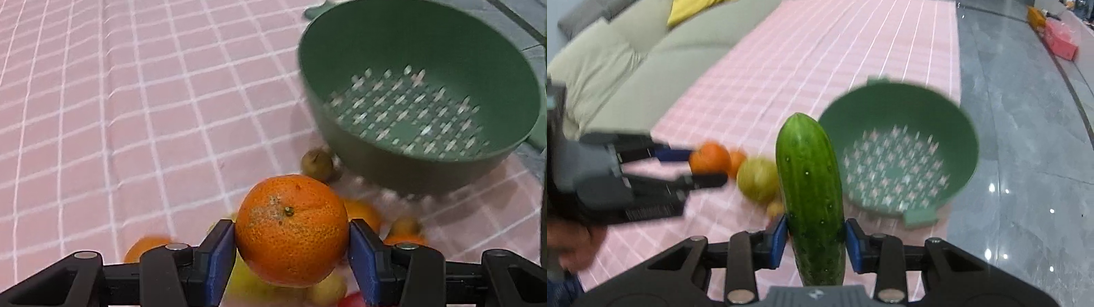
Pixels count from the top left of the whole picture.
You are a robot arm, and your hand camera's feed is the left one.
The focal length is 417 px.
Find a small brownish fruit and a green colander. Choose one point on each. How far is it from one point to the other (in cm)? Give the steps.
Small brownish fruit: at (319, 163), depth ≈ 31.4 cm
Green colander: at (350, 49), depth ≈ 37.5 cm
Difference in the image plane ≈ 10.5 cm
Depth difference = 37.5 − 31.4 = 6.1 cm
Straight-line distance = √(difference in the image plane² + depth difference²) = √(10.5² + 6.1²) = 12.1 cm
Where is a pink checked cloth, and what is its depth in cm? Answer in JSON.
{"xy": [98, 93], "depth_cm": 39.5}
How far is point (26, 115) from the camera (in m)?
0.375
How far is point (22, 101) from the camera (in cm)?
39.0
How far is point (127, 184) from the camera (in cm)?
32.3
